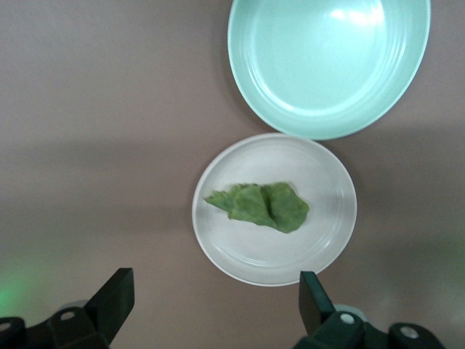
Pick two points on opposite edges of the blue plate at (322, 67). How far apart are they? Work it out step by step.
Actual size ≈ 18.7 cm
Edge pixels: (232, 69), (416, 69)
Size in the image = 416 − 232 = 184 px
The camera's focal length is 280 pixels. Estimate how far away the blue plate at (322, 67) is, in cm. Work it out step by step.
Depth = focal length × actual size ÷ size in the image = 280 × 18.7 ÷ 184 = 28.5 cm
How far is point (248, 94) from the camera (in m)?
0.29
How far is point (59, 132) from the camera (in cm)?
32.8
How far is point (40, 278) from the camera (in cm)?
40.0
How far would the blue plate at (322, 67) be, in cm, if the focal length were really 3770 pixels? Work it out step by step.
Depth = focal length × actual size ÷ size in the image = 3770 × 18.7 ÷ 184 = 383.1 cm
